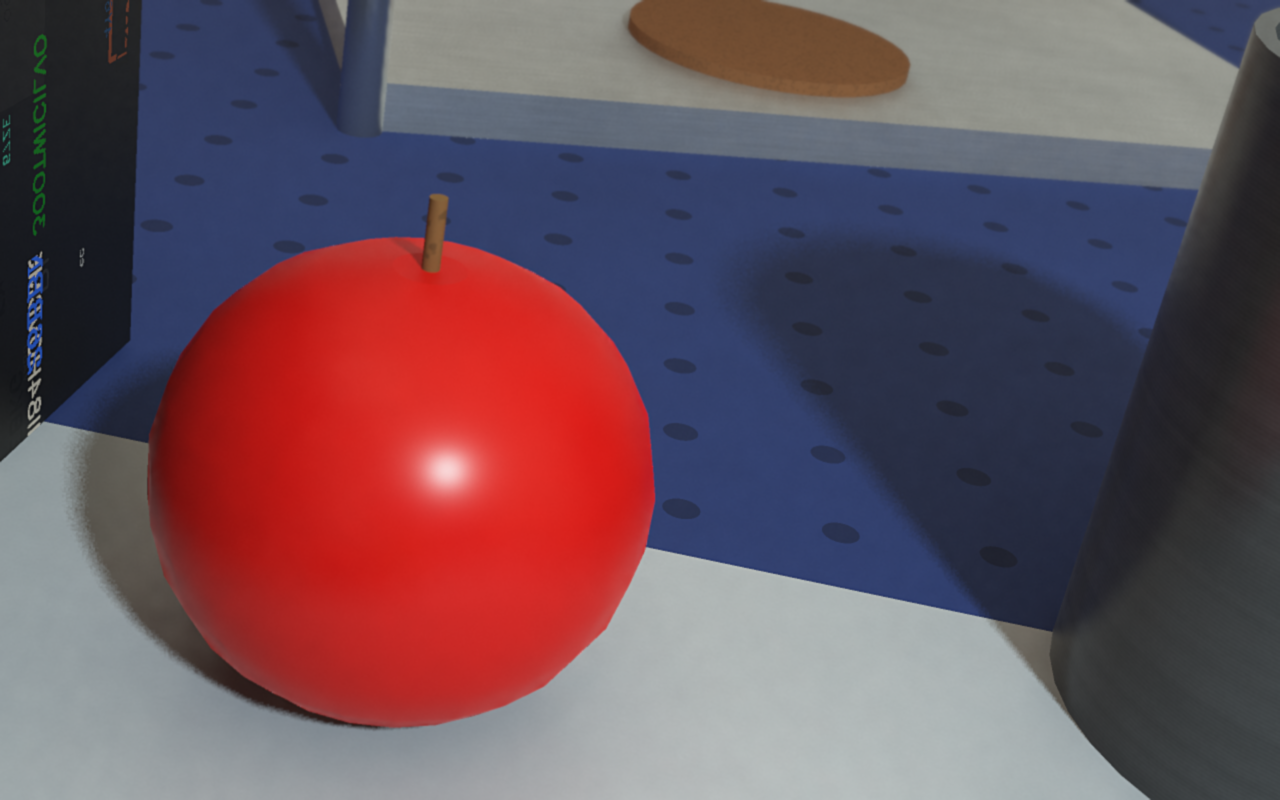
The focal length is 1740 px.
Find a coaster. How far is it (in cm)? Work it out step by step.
Location: (770, 46)
Endpoints: (629, 17), (907, 73)
Size in the image = √((907 − 629)² + (73 − 17)²) = 284 px
True size ≈ 8.8 cm
Distance from the camera = focal length × true size ÷ size in the image = 1740 × 8.8 ÷ 284 = 53.9 cm
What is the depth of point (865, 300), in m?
0.42
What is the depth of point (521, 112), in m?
0.47
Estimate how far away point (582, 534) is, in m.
0.22
